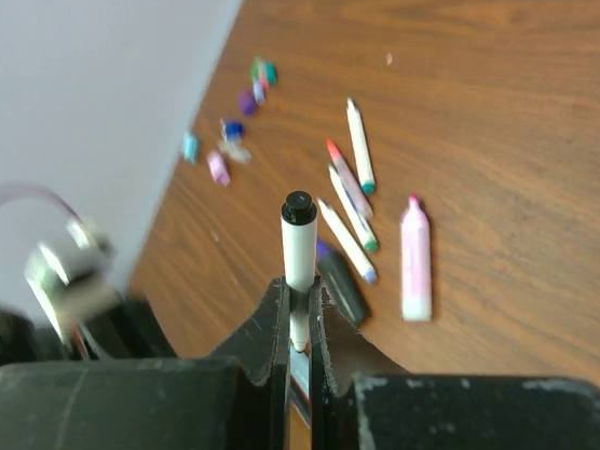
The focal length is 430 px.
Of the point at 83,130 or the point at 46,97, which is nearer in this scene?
the point at 46,97

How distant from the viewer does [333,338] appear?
0.091 m

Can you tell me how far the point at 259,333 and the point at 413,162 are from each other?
1.015ft

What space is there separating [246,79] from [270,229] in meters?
0.260

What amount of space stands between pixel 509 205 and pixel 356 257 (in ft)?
0.445

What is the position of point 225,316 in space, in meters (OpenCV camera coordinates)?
(-0.094, 0.115, 0.530)

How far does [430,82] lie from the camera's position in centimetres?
38.0

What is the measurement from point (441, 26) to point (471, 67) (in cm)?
6.1

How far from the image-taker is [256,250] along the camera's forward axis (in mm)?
514

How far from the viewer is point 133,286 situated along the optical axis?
0.773 m

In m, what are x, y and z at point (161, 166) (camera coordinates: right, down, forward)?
(-0.250, -0.105, 0.769)

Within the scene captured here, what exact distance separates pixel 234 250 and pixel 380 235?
232 mm

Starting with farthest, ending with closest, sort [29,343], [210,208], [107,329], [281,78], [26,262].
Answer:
[26,262]
[210,208]
[281,78]
[29,343]
[107,329]

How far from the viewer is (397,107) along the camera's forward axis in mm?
401

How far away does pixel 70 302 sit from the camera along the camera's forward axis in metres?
0.327

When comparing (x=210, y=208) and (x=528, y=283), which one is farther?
(x=210, y=208)

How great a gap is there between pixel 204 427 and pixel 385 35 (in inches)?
18.29

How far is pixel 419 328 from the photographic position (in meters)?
0.330

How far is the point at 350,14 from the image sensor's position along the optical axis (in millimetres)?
487

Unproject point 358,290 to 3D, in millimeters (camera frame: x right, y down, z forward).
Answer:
(53, 59, 379)

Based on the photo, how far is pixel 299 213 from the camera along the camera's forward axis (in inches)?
4.39

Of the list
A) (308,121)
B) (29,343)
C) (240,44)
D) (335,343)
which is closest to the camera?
(335,343)
